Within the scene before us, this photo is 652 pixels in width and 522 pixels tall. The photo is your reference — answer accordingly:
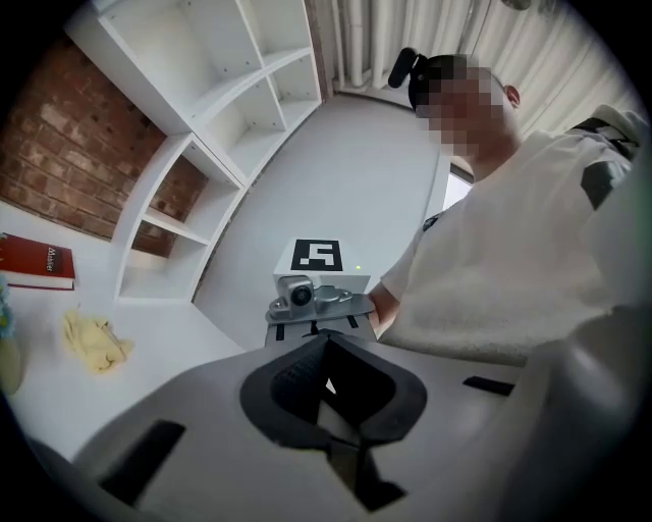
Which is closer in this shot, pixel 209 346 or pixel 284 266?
pixel 284 266

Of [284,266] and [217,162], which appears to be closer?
[284,266]

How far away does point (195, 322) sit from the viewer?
40.5cm

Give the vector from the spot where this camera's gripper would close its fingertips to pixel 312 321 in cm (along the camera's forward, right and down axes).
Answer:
(1.5, -2.0, -0.1)

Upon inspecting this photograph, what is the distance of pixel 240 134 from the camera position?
586mm

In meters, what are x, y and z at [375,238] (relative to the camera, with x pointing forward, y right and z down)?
(0.786, 0.257, -0.117)

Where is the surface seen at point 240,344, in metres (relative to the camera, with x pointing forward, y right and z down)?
(0.758, -0.496, 0.487)

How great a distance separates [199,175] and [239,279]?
0.587 metres

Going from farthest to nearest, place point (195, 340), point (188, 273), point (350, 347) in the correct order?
point (188, 273)
point (195, 340)
point (350, 347)

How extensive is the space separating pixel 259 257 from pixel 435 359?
0.876m

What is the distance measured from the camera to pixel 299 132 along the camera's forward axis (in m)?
0.970

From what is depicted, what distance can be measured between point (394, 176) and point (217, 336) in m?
1.171

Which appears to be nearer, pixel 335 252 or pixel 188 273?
pixel 335 252

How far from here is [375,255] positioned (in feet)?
2.539

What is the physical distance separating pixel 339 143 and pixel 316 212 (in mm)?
567

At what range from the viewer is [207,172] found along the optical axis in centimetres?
47.7

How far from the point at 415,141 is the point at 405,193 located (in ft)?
1.705

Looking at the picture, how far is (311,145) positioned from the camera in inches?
36.52

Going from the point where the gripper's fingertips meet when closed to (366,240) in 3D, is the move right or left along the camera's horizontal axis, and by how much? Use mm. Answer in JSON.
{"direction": "right", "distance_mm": 199}

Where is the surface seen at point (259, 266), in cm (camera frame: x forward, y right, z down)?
(81.1, -37.4, 3.6)

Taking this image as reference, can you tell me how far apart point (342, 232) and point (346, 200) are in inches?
7.76

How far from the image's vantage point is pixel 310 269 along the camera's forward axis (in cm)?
14.4

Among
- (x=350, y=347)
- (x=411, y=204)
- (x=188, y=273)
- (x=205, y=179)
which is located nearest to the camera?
(x=350, y=347)

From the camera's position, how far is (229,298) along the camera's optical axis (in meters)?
0.798

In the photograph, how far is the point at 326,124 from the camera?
3.147 feet

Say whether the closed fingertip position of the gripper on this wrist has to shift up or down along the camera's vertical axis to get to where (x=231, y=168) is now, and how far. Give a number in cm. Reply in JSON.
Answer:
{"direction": "up", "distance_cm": 37.4}

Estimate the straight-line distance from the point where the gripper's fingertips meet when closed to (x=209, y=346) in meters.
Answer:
0.476
